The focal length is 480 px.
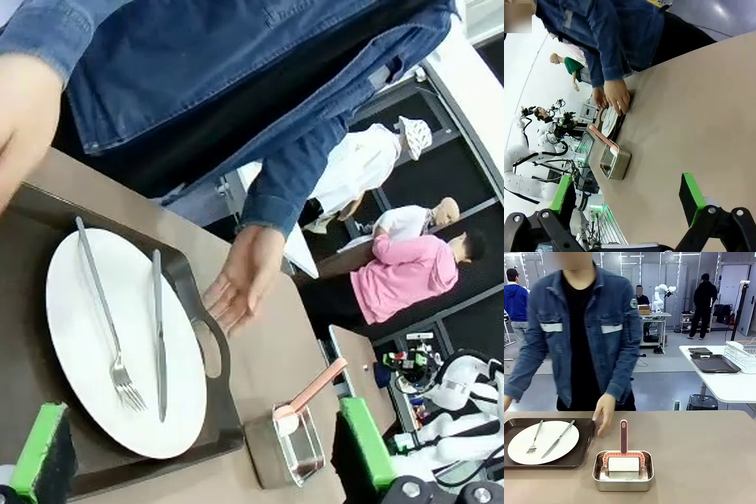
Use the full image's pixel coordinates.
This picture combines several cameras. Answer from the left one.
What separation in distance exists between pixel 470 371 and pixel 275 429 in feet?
2.809

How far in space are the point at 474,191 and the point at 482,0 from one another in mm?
1880

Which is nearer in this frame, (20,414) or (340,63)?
(20,414)

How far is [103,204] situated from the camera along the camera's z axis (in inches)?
23.04

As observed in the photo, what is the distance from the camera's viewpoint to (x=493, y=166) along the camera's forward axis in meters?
3.993

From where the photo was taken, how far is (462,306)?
418.5 cm

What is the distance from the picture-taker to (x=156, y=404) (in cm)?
47.6

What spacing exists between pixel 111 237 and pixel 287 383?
541 millimetres

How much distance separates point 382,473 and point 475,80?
487.3cm

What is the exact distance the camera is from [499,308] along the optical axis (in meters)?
4.016

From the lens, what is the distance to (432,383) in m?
1.276

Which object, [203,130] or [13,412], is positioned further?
[203,130]

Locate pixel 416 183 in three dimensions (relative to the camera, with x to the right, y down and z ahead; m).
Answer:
(1.607, -0.672, 4.460)

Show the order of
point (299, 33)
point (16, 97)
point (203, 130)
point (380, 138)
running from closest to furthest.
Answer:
point (16, 97) < point (299, 33) < point (203, 130) < point (380, 138)

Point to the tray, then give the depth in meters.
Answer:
[3, 353], 0.333 meters

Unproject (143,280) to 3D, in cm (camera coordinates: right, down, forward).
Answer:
(-12.9, 3.4, 55.4)

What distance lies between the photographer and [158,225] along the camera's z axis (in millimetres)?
707

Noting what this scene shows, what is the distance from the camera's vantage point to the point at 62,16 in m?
0.324
